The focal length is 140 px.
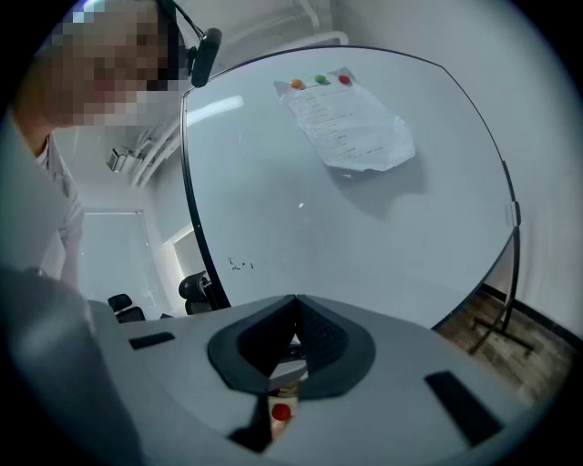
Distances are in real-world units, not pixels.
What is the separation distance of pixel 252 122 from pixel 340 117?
175 millimetres

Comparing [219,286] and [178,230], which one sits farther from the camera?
[178,230]

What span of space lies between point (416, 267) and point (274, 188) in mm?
316

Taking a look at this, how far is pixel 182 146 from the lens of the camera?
24.7 cm

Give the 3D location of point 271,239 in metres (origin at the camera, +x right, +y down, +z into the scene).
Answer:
(-0.039, 0.015, 0.233)

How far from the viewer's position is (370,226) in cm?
22.2

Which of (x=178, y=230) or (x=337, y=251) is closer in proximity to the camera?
(x=337, y=251)

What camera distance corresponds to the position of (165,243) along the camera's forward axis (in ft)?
5.745

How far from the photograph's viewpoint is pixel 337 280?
22.7 cm

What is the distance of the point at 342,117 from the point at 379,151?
0.322ft

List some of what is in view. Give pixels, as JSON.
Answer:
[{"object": "red cap", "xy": [281, 412]}]

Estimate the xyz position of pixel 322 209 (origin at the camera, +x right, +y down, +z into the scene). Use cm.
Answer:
(4.9, -3.6, 22.7)

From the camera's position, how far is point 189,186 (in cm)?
24.4

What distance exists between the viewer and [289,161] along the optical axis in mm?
230

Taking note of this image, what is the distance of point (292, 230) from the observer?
0.231m

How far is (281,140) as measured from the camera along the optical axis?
9.07 inches

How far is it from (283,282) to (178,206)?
2187 millimetres
